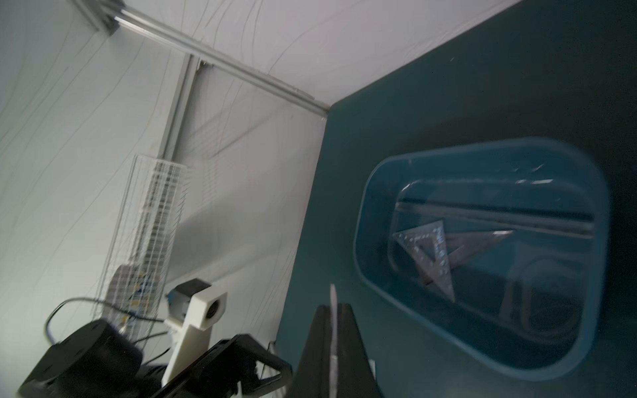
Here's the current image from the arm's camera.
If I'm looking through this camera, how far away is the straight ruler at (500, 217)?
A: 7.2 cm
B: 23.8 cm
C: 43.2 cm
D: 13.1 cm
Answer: B
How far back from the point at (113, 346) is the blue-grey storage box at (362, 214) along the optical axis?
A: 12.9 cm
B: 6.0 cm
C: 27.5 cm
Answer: A
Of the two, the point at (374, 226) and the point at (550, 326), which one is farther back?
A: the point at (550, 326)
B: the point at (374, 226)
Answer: B
